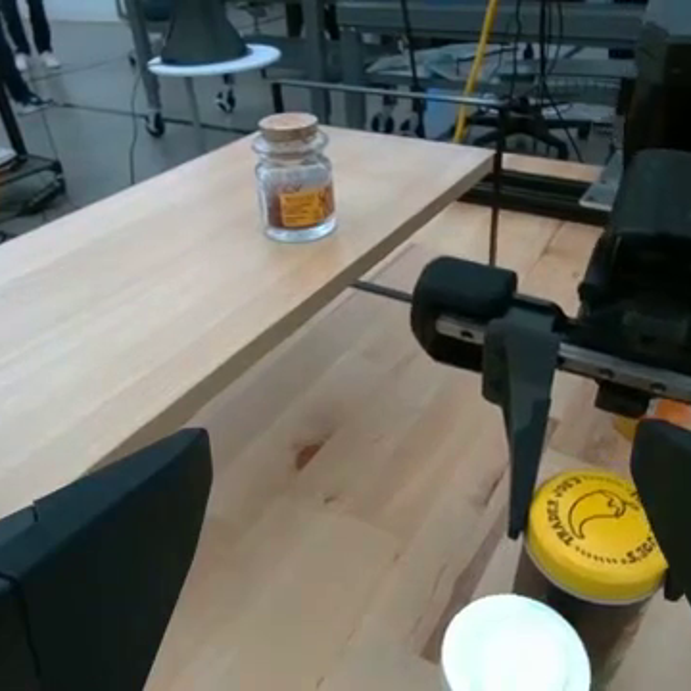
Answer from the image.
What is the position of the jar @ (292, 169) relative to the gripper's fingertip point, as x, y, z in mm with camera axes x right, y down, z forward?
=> (-49, -112, 210)
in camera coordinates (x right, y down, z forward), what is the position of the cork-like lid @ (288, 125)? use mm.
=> (-40, -115, 315)
